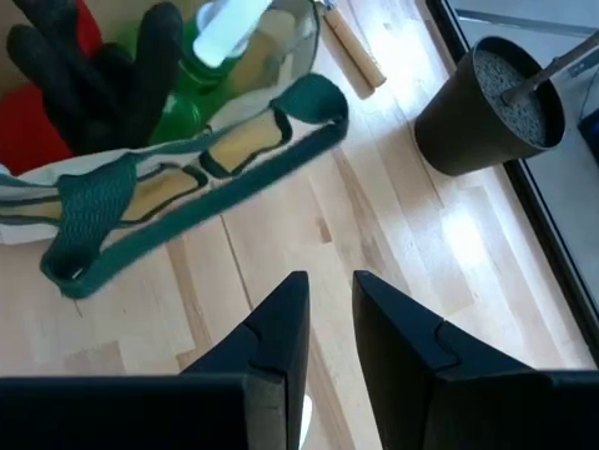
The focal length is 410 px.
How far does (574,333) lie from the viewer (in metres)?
0.439

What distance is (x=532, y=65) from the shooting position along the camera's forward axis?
39.9 cm

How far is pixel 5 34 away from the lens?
276 millimetres

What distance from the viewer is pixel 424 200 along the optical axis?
1.330 feet

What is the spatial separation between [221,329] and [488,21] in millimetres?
2721

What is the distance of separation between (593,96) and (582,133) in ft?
1.137

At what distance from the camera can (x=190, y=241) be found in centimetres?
28.6

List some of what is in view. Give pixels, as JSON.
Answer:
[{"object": "green spray bottle", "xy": [204, 63]}]

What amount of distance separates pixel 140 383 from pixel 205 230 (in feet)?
0.869

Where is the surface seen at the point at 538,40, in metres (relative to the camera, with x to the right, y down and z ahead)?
(1.539, -1.185, 2.586)

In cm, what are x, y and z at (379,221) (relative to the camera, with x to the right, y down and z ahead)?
(7.3, -0.3, 37.0)

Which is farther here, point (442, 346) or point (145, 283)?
point (145, 283)

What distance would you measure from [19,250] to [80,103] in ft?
0.365

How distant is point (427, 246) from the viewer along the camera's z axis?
386 millimetres

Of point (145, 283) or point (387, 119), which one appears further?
point (387, 119)

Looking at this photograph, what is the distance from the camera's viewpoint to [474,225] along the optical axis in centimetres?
42.7

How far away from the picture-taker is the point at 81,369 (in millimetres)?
234

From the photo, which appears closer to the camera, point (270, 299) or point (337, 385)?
point (270, 299)
